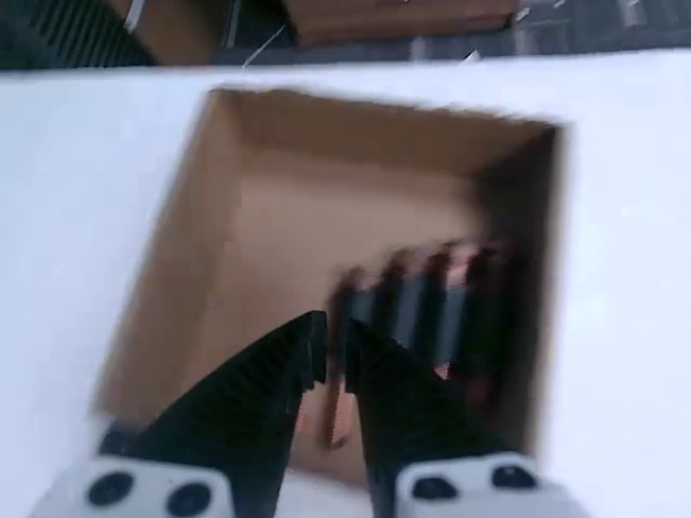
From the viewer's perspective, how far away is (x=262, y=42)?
1300mm

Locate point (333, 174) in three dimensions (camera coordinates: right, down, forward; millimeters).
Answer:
(-11, -43, 245)

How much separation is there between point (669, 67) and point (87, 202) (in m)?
0.31

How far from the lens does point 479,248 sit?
205mm

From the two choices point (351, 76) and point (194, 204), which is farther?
point (351, 76)

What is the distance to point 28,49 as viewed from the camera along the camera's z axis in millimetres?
794

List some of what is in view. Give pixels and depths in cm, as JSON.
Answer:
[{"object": "thin copper-coloured shank", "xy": [337, 405], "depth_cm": 20.6}, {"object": "single open brown cardboard box", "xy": [271, 248], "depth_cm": 23.6}]

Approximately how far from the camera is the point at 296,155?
252 mm

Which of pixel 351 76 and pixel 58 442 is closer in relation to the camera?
pixel 58 442

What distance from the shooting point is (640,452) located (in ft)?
0.61

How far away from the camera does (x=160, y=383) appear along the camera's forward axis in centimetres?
20.9

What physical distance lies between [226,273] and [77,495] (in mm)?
169

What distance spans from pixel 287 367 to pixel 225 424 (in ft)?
0.08

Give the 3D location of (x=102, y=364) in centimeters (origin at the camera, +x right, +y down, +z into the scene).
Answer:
(-12.0, 5.0, 23.1)

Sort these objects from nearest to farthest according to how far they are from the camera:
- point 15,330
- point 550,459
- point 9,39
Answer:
point 550,459, point 15,330, point 9,39

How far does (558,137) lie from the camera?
0.18 m

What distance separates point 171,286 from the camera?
0.686 feet

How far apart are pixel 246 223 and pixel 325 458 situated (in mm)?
116
